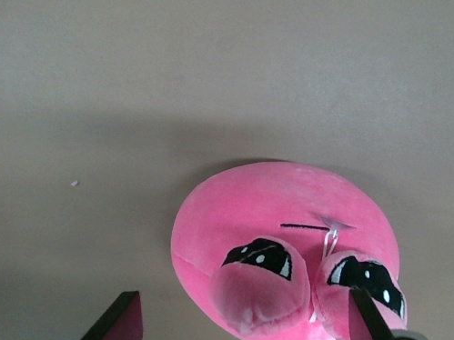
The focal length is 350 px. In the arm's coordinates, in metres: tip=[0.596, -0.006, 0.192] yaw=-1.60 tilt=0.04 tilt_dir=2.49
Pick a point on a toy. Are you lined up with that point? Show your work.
Toy: at (276, 237)
Spot straight below the gripper: (247, 286)
Error right in the picture: about 0.016 m
Error up in the picture: about 0.008 m
Picture right, in the arm's axes = (cos(yaw), sin(yaw)) = (cos(-1.60), sin(-1.60)) = (-0.029, -1.000)
Picture up, in the arm's axes = (-sin(yaw), cos(yaw)) = (1.000, -0.029)
Move = error right * picture right + error up * picture up = 0.016 * (-0.029, -1.000) + 0.008 * (1.000, -0.029) = (0.008, -0.016) m
Target = tip + move = (0.596, -0.006) + (0.008, -0.016) = (0.604, -0.022) m
Length of the move = sqrt(0.008^2 + (-0.016)^2) = 0.018 m
Lined up (within 0.02 m)? 0.018 < 0.02, so yes
